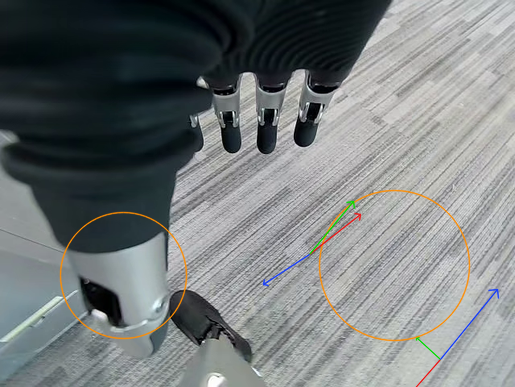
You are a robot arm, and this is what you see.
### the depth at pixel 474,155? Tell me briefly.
63.6 cm, roughly.

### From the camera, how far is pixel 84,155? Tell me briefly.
It's about 5.0 cm away.

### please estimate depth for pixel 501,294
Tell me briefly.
About 50.4 cm from the camera.

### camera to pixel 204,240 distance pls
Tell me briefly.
Maybe 53.8 cm.

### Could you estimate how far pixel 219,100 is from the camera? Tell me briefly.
That's 15.5 cm.

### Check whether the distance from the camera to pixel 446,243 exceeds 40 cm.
yes

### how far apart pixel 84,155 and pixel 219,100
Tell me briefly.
They're about 12.0 cm apart.

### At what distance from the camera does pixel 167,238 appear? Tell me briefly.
Around 8.2 cm.

